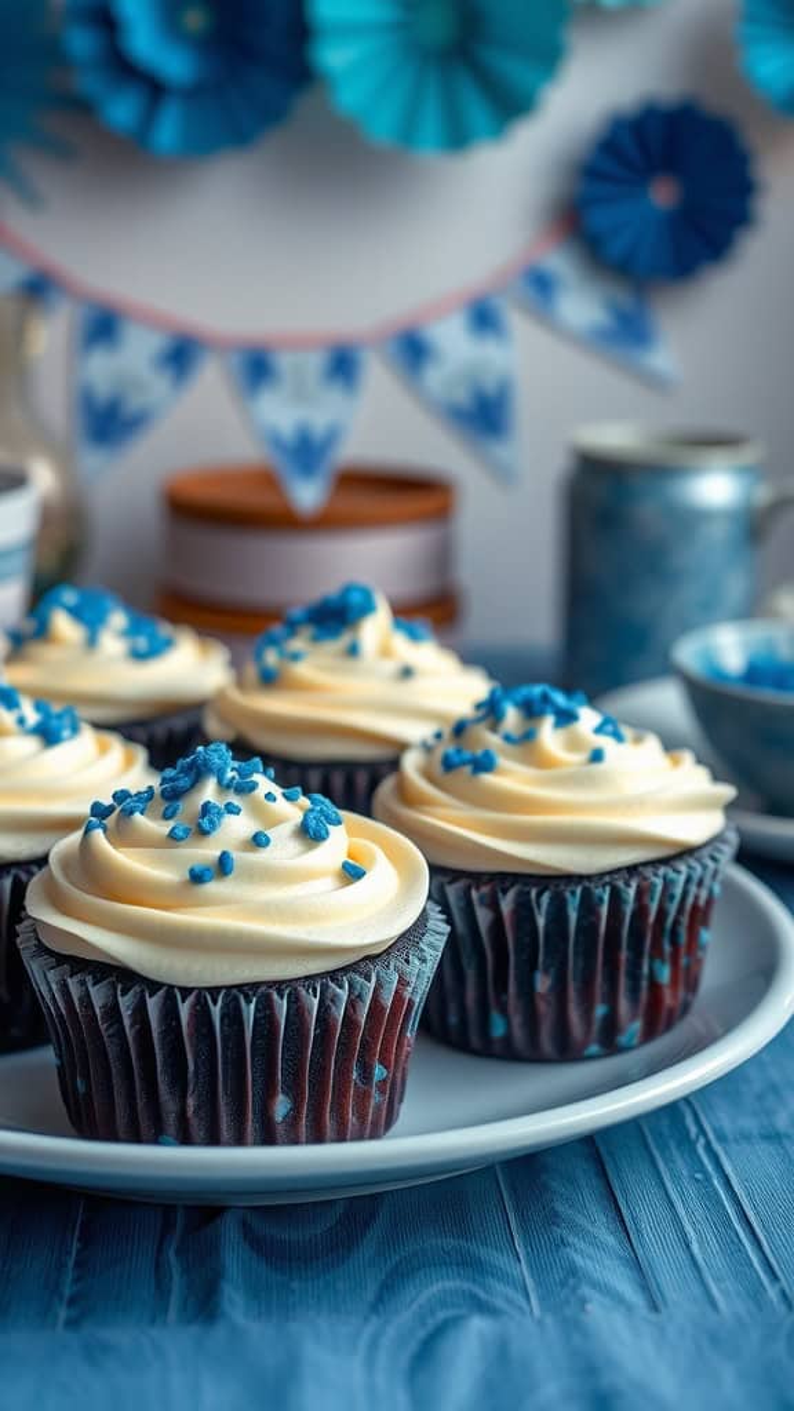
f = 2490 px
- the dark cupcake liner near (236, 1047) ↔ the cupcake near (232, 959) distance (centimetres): 1.6
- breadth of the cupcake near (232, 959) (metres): 0.069
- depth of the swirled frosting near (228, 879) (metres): 0.419
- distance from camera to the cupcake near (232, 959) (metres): 0.411
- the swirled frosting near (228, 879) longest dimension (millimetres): 66
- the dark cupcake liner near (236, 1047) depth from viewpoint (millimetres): 415
